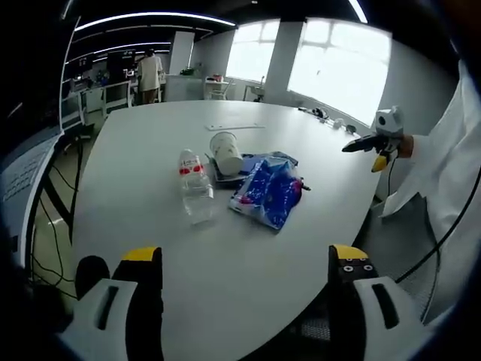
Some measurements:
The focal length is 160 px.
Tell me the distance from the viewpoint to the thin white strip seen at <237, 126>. 658mm.
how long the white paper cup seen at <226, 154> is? My estimate is 107mm.
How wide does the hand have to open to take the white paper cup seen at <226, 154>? 56mm, roughly.
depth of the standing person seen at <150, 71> Looks like 1780mm.
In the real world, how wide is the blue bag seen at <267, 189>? 116mm wide.
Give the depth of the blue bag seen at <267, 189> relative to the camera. 293mm.
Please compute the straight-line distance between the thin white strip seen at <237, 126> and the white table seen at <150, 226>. I'd say 548mm.
